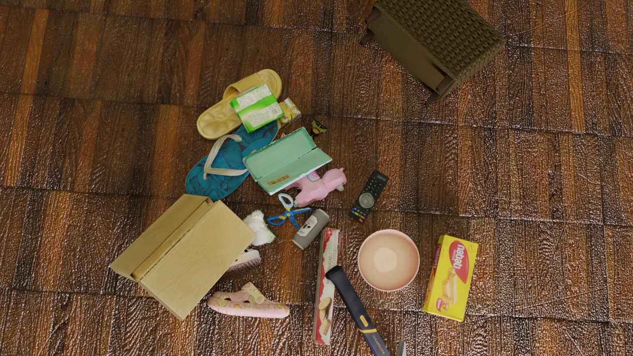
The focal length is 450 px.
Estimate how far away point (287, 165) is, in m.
1.101
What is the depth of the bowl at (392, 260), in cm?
112.9
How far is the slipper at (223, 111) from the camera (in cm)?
118.7
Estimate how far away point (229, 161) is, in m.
1.121
